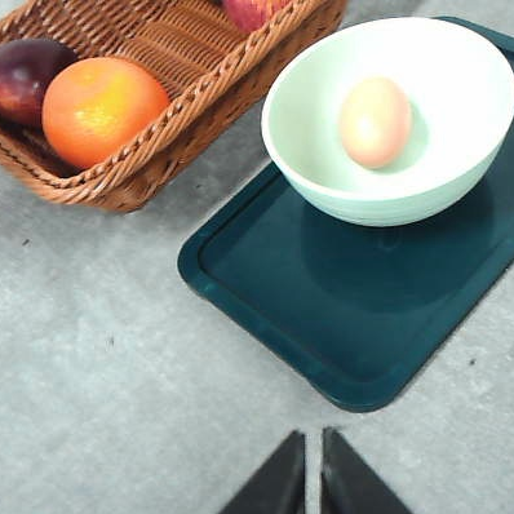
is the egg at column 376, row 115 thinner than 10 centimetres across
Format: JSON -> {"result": true}
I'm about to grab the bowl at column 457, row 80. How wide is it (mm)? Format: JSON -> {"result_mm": 135}
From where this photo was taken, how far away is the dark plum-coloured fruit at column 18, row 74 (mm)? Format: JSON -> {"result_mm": 377}
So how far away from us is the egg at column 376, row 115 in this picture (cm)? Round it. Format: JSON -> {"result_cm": 34}
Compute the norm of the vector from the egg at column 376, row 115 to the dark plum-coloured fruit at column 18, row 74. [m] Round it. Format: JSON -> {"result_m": 0.23}
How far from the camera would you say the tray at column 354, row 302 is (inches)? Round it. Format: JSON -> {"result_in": 13}
